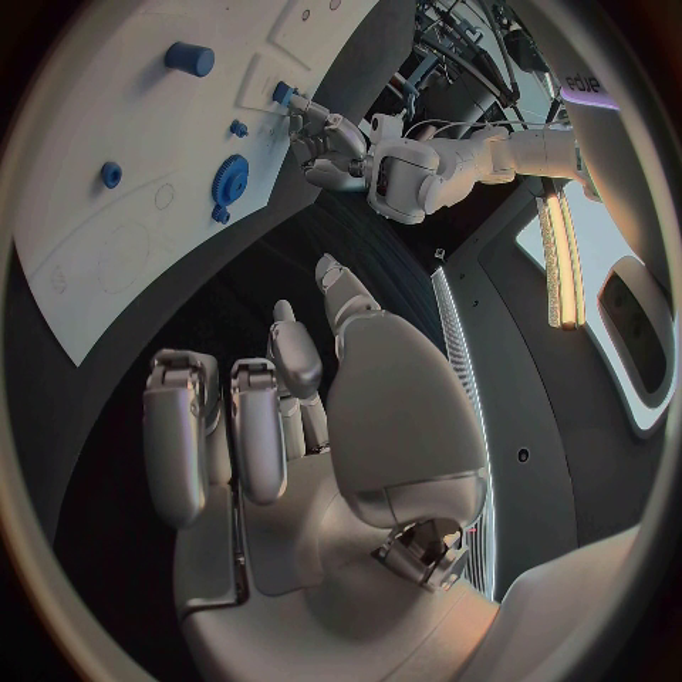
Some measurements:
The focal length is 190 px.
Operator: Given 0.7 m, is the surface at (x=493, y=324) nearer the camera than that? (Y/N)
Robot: N
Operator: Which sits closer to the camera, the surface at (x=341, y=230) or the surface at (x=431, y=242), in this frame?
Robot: the surface at (x=341, y=230)
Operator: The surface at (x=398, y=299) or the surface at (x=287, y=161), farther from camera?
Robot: the surface at (x=398, y=299)
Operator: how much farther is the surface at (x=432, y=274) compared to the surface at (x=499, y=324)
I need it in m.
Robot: 1.30 m
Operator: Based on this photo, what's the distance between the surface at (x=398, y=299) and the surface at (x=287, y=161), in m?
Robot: 1.42 m
